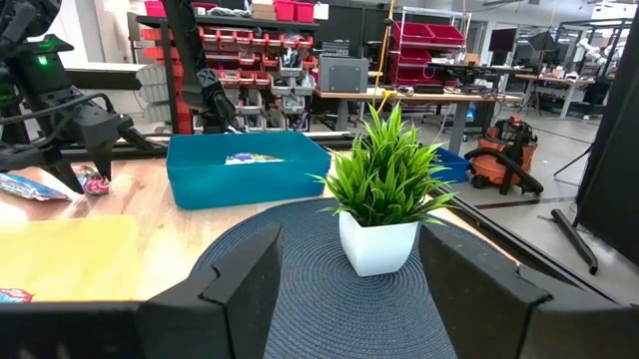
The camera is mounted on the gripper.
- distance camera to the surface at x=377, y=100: 236 centimeters
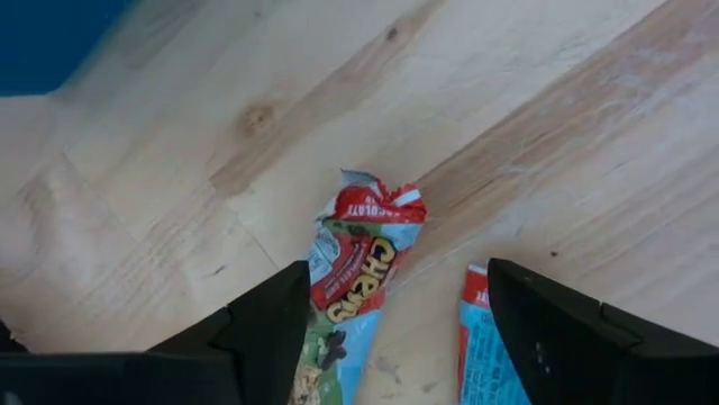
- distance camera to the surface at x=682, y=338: 6 centimeters
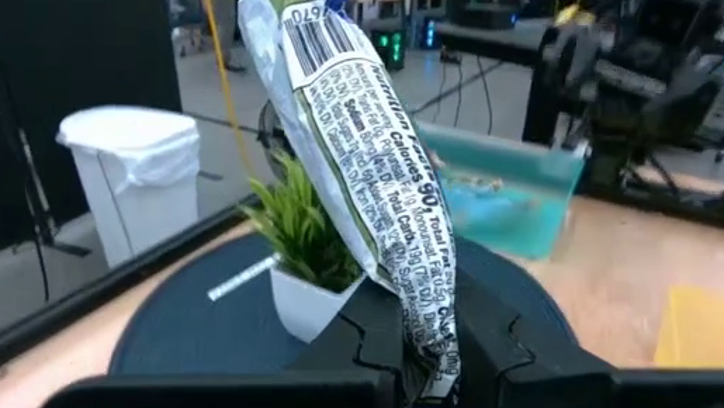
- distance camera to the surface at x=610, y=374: 4 centimeters
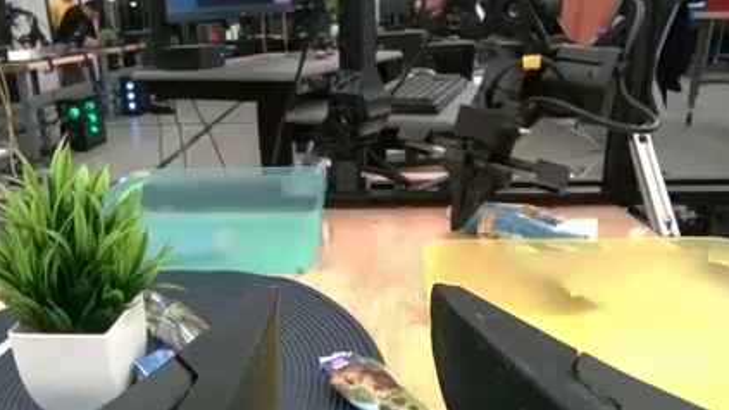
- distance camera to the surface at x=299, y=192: 74 centimeters
